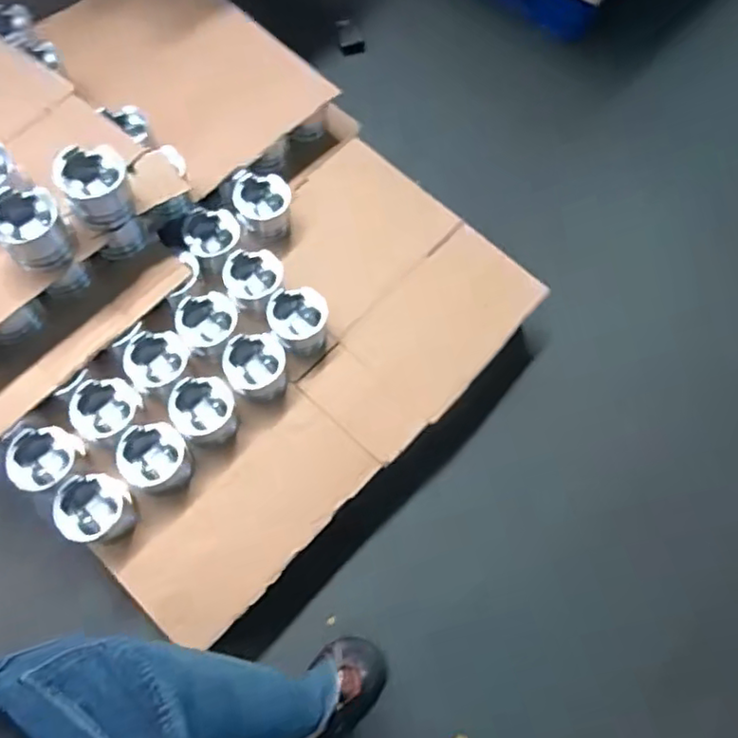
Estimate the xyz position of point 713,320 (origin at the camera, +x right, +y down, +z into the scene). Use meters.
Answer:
(1.154, -0.163, 2.091)

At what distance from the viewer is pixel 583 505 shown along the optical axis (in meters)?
2.12

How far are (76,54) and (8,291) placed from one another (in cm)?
65.8

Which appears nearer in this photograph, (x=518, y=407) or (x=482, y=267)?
(x=482, y=267)

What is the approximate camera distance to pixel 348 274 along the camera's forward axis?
1369 mm

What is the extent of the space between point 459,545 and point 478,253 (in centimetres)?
113.7

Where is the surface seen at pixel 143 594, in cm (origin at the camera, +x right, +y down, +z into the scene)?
(-39.7, 39.7, 110.2)

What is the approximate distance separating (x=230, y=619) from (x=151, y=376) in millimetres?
467

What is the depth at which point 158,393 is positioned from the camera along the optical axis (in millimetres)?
1177

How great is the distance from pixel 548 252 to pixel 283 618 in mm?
1513

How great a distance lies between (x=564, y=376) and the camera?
2.23m

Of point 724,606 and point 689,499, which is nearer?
point 724,606

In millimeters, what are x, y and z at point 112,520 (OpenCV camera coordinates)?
(-451, 266, 1099)

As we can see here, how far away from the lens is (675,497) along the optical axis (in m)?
2.03

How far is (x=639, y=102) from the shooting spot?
6.663 ft

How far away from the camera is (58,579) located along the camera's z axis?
3.966ft

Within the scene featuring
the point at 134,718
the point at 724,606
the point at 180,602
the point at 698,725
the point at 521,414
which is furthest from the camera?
the point at 521,414

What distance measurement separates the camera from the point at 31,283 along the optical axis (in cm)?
107.9

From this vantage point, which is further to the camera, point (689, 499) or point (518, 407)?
point (518, 407)

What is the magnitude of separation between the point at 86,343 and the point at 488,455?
148.0cm

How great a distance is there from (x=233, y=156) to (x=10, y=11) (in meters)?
0.56

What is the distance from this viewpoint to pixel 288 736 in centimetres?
76.1

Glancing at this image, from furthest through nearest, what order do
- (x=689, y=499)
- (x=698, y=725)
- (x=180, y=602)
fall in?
(x=689, y=499)
(x=698, y=725)
(x=180, y=602)
